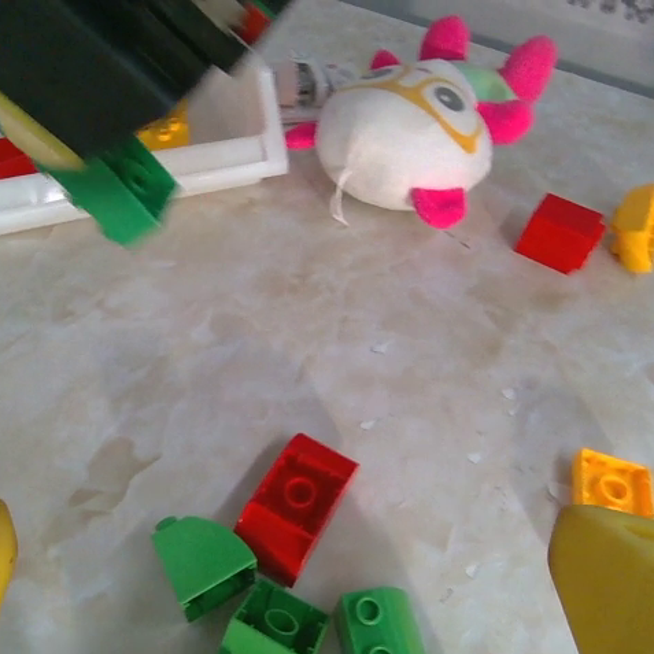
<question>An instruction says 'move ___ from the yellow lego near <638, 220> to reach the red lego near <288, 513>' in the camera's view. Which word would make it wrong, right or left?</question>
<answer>right</answer>
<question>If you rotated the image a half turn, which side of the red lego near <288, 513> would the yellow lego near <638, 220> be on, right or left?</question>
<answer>left</answer>
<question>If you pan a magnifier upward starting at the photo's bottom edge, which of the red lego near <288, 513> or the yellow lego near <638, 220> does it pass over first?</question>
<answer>the red lego</answer>
